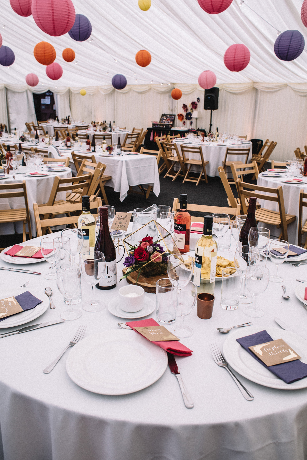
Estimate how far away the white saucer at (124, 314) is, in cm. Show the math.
Edge pixels: (107, 307), (155, 307)
True size parallel to the image plane ≈ 17.8 cm
Apparent size = 155 − 107 = 48 px
Focal length ≈ 310 px
Depth = focal length × true size / apparent size = 310 × 17.8 / 48 = 115.0 cm
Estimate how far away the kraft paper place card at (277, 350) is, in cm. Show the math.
Edge pixels: (248, 347), (300, 358)
True size parallel to the image plane ≈ 16.0 cm
Apparent size = √((300 − 248)² + (358 − 347)²) = 53 px
Depth = focal length × true size / apparent size = 310 × 16.0 / 53 = 93.6 cm
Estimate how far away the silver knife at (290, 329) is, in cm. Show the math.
Edge pixels: (274, 317), (306, 339)
True size parallel to the image plane ≈ 13.8 cm
Apparent size = √((306 − 274)² + (339 − 317)²) = 39 px
Depth = focal length × true size / apparent size = 310 × 13.8 / 39 = 109.7 cm
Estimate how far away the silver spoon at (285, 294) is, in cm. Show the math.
Edge pixels: (282, 285), (287, 299)
True size parallel to the image plane ≈ 6.1 cm
Apparent size = √((287 − 282)² + (299 − 285)²) = 15 px
Depth = focal length × true size / apparent size = 310 × 6.1 / 15 = 126.1 cm
